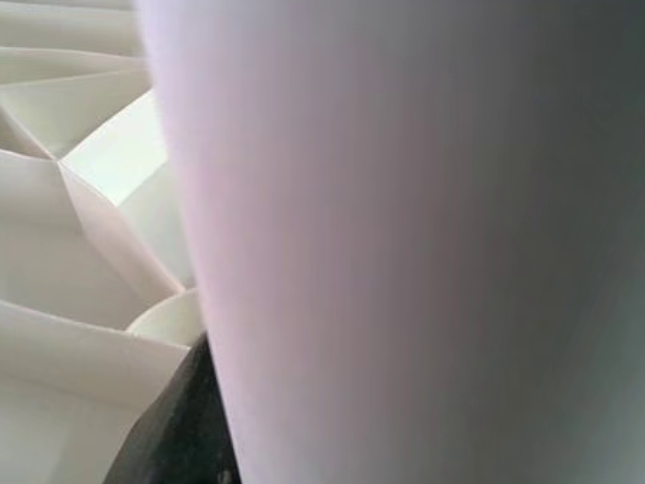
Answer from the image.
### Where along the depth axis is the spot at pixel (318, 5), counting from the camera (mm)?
38 millimetres

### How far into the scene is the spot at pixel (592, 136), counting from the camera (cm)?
3.9 centimetres

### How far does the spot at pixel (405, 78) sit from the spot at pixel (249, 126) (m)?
0.013 metres

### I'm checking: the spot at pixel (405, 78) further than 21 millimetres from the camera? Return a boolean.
true

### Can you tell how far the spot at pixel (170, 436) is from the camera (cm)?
6.1 centimetres

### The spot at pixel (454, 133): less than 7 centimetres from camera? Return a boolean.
true

